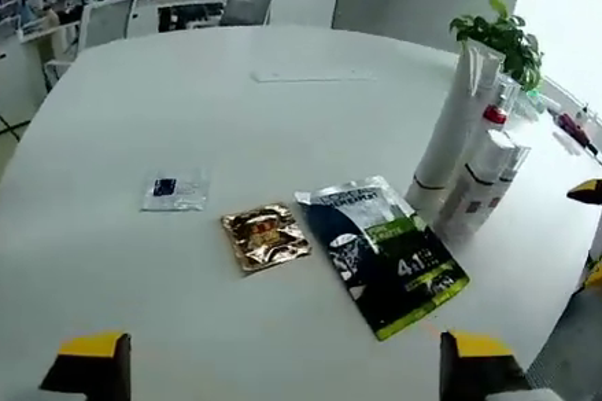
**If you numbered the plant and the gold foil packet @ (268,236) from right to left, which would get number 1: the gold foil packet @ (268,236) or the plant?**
The plant

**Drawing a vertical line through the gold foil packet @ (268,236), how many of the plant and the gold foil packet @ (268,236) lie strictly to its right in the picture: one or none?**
One

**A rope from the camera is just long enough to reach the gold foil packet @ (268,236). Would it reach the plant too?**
No

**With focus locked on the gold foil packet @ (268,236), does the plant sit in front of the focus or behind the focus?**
Behind the focus

